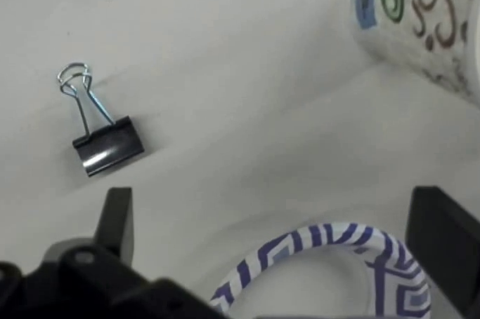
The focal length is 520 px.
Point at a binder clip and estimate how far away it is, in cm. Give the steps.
Location: (109, 145)
Opposite edges: (69, 64), (117, 164)
Size in pixels = sqrt((117 - 69)^2 + (164 - 64)^2) = 111 px
Physical size: about 5.6 cm
Depth = focal length * physical size / size in pixels = 520 * 5.6 / 111 = 26.2 cm
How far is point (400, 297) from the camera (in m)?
0.32
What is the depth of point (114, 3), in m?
0.25
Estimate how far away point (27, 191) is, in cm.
27.7
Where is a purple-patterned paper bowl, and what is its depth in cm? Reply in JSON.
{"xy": [396, 278], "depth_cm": 31.4}
